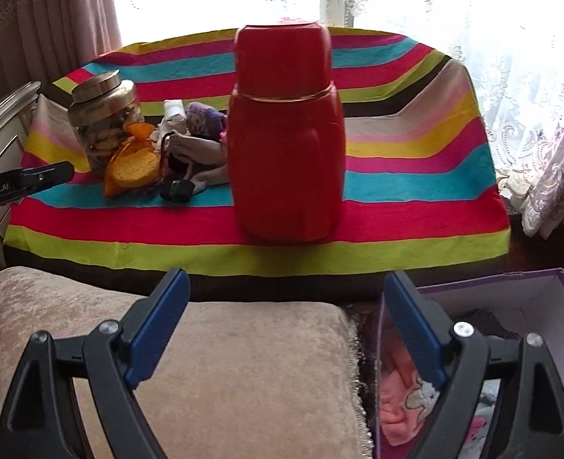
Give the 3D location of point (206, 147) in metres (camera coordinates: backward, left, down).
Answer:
(-0.383, 0.111, -0.118)

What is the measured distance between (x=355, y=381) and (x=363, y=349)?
0.129 ft

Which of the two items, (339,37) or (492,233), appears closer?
(492,233)

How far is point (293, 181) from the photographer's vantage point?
0.837 feet

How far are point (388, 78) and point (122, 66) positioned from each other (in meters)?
0.684

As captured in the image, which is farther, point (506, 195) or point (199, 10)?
point (506, 195)

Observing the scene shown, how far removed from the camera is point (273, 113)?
0.218 metres

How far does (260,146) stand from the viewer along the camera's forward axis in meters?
0.239

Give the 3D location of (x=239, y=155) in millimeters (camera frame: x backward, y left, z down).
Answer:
(-260, 41, -70)

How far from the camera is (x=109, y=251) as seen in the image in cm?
32.3

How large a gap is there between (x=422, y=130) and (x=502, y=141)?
29.77 inches

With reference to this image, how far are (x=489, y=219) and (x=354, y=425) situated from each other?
332mm

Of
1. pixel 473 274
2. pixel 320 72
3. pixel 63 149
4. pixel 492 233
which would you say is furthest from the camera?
pixel 63 149

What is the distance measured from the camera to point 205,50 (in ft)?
1.869

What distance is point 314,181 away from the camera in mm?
256

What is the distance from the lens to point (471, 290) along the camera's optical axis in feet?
0.881

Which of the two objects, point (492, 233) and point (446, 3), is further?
point (446, 3)

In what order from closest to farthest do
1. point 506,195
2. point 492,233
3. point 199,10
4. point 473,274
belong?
point 473,274
point 492,233
point 199,10
point 506,195

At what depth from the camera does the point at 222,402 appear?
0.144 m

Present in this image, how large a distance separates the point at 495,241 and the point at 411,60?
41.6 cm

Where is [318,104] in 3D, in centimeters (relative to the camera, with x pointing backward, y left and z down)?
(-21.9, -3.2, -10.6)

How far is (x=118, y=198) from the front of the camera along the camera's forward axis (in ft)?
1.283

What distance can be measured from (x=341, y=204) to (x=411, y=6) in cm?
66.4
